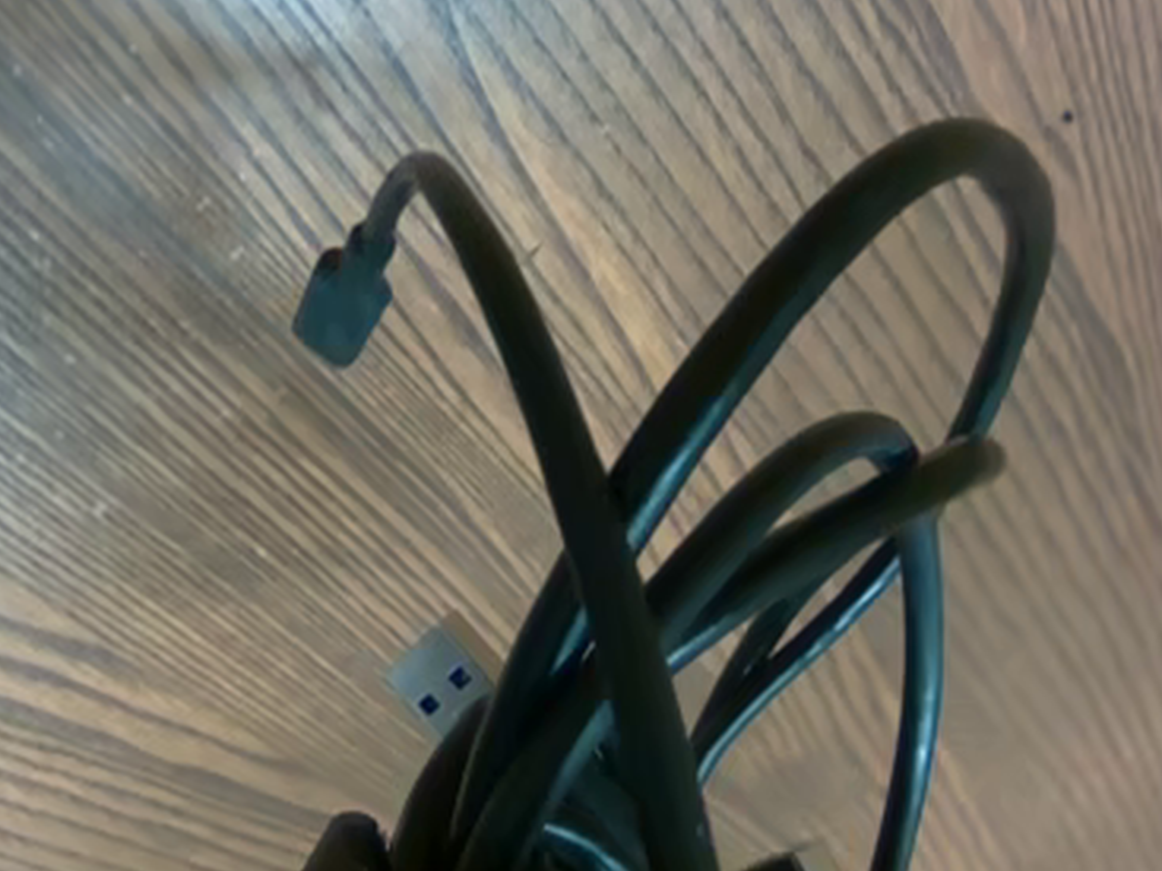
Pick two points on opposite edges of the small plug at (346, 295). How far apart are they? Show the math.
True size: about 3.0 cm
Edge pixels: (317, 354), (375, 237)
Size in pixels = sqrt((375 - 317)^2 + (354 - 237)^2) = 131 px
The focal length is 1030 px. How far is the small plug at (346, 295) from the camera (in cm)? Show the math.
Distance from the camera = focal length * true size / size in pixels = 1030 * 3.0 / 131 = 23.6 cm
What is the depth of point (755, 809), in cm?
41.3
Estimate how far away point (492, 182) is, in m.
0.232
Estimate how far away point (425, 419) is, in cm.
26.1
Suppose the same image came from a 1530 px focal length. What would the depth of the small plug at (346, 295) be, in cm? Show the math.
Distance from the camera = focal length * true size / size in pixels = 1530 * 3.0 / 131 = 35.0 cm
